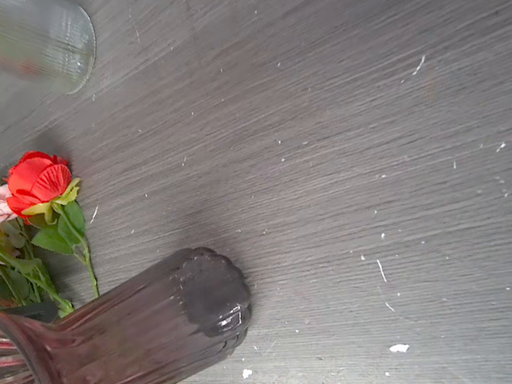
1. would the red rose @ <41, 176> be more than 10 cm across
No.
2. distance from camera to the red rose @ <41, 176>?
41.3 cm from the camera.
